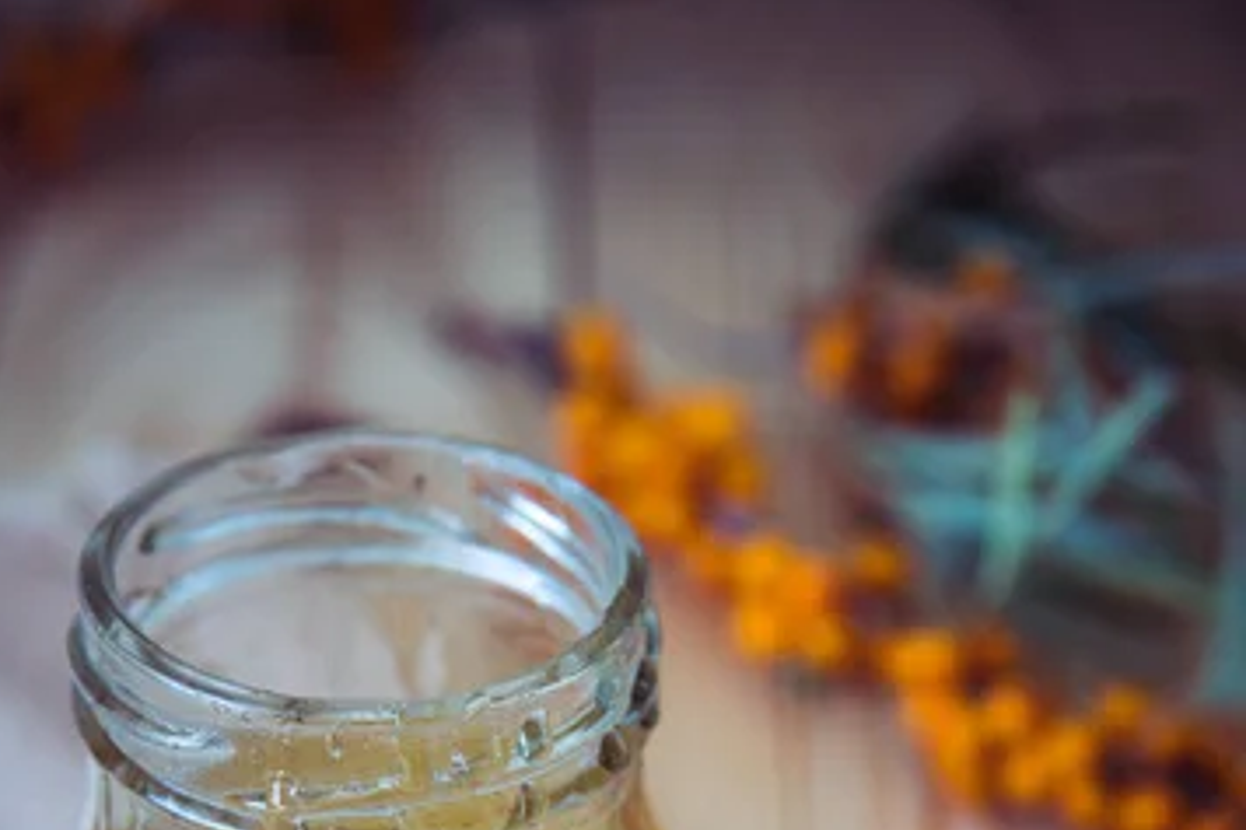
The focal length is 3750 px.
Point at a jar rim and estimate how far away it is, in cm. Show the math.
Position in the image: (330, 705)
Endpoints: (78, 579), (645, 579)
Span in pixels = 645 − 78 = 567 px
Actual span ≈ 4.7 cm
Distance = focal length × actual span ÷ span in pixels = 3750 × 4.7 ÷ 567 = 31.1 cm
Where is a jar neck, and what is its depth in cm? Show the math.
Position in the image: (365, 772)
Endpoints: (78, 716), (652, 702)
Span in pixels = √((652 − 78)² + (716 − 702)²) = 574 px
Actual span ≈ 4.8 cm
Distance = focal length × actual span ÷ span in pixels = 3750 × 4.8 ÷ 574 = 31.4 cm
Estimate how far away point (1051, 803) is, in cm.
43.8
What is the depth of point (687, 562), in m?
0.478
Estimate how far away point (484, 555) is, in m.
0.340
